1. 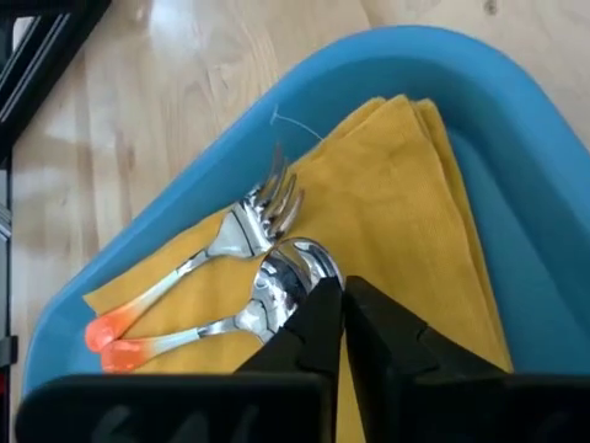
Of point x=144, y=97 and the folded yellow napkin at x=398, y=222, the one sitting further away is point x=144, y=97.
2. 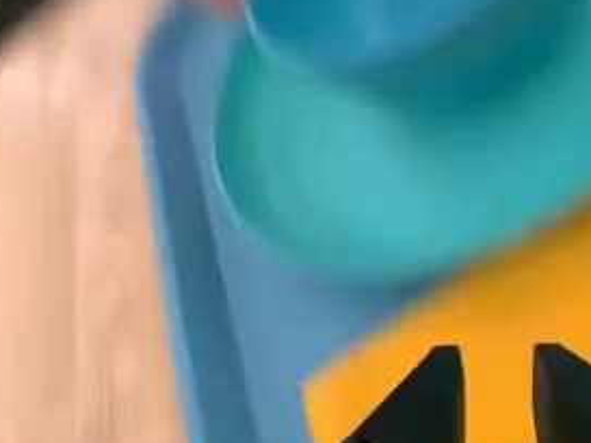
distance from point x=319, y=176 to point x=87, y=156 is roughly 24.1 cm
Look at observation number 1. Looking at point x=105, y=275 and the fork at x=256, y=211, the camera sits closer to the fork at x=256, y=211.
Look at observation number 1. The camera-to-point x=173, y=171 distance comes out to 23.3 cm.
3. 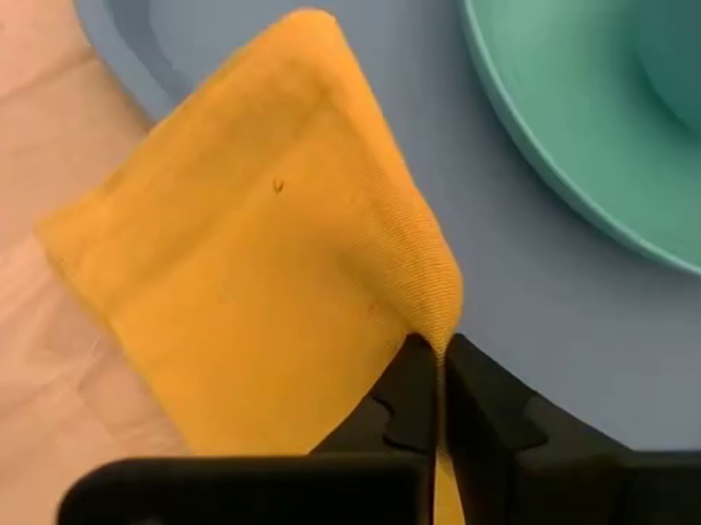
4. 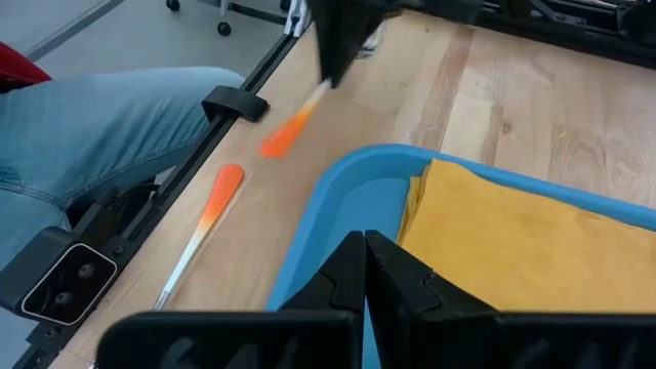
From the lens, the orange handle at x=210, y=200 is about 26.1 cm away.
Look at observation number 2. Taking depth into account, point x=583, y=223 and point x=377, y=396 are 10.0 cm apart.
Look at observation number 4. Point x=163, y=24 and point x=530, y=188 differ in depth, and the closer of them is point x=530, y=188.
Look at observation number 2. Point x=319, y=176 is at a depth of 33.8 cm.
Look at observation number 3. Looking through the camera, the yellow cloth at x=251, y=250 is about 15.1 cm away.
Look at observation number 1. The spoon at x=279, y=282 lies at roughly 13.4 cm from the camera.
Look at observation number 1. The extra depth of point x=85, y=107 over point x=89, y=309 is 7.9 cm.
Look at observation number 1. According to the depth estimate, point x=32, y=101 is 40.0 cm from the camera.
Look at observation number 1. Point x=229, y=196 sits 18.1 cm from the camera.
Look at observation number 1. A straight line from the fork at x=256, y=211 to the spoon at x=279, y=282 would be 3.6 cm long.
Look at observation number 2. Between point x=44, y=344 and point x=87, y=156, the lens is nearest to point x=44, y=344.
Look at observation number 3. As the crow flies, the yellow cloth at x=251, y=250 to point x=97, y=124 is 8.6 cm.
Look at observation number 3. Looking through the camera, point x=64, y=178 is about 17.7 cm away.
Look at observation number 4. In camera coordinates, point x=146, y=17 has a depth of 170.5 cm.
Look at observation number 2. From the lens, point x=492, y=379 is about 23.7 cm away.
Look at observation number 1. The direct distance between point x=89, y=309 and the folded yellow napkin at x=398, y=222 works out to 21.7 cm.
